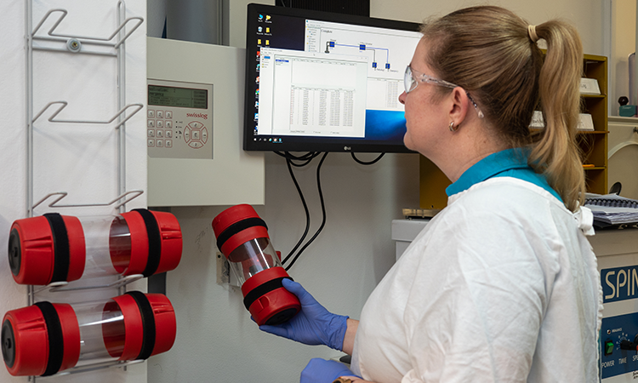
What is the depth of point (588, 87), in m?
2.09
